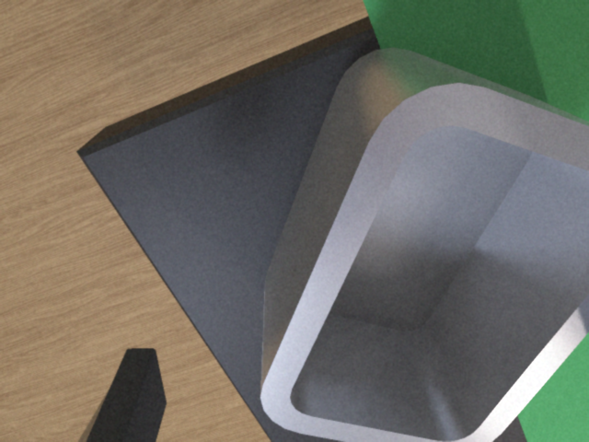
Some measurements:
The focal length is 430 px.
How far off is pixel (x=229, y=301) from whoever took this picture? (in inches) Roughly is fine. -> approx. 6in
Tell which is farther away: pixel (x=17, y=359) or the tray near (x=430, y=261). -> pixel (x=17, y=359)
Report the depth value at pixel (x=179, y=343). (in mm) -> approx. 1425mm
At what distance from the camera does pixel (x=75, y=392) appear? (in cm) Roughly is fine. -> approx. 152cm
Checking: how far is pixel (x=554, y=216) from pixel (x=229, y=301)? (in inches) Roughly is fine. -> approx. 4in
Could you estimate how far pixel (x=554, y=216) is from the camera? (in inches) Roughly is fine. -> approx. 5in
